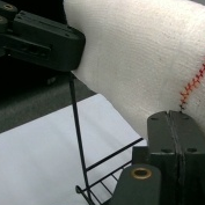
Operator: How far off is the towel at [162, 46] from whoever took this picture?
Robot: 0.116 meters
Operator: How much farther away does the spot at pixel [64, 118] sit than the spot at pixel [100, 194]?
Robot: 0.139 meters
Operator: Tell me if the spot at pixel [79, 55] is beyond 0.1 meters from the camera. Write 1 for yes and 0 for no.
Robot: 1
Operator: Judging from the image, how far is the towel at [162, 46] from the spot at pixel [100, 194]?
Robot: 0.282 meters
Operator: which one is more distant the spot at pixel [128, 176] or the spot at pixel [195, 8]
Robot: The spot at pixel [195, 8]
Operator: Which is at a greater distance from the camera, the spot at pixel [37, 58] or the spot at pixel [165, 145]?
Robot: The spot at pixel [37, 58]
